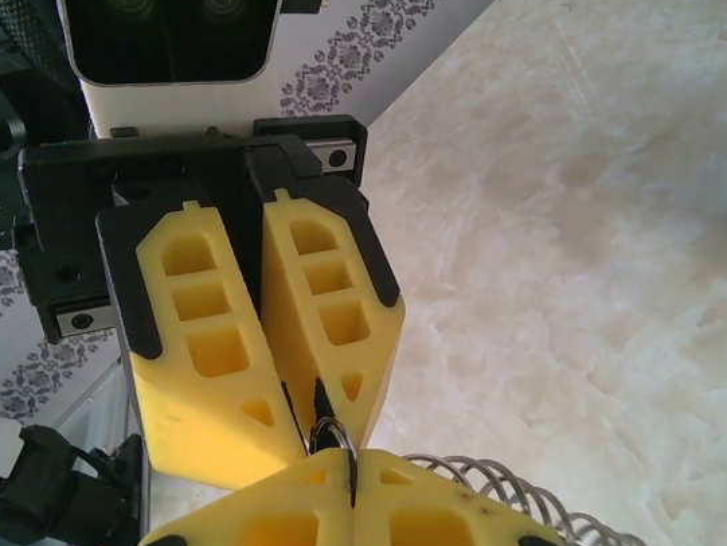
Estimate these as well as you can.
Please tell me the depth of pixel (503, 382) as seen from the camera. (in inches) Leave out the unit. 13.6
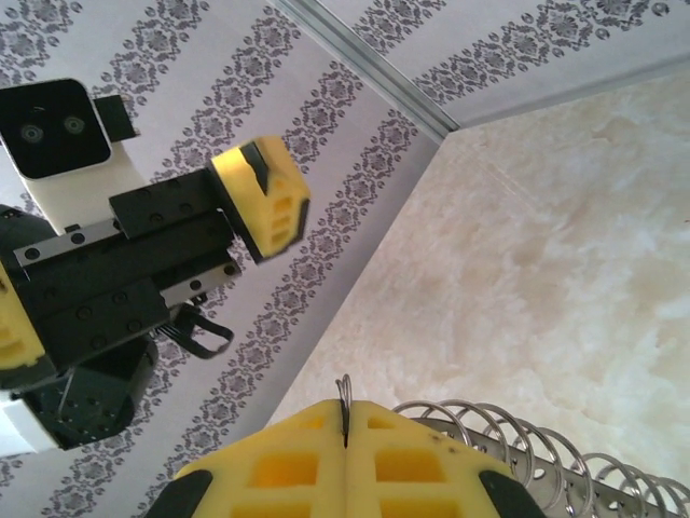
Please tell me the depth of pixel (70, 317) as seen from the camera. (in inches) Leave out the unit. 7.4
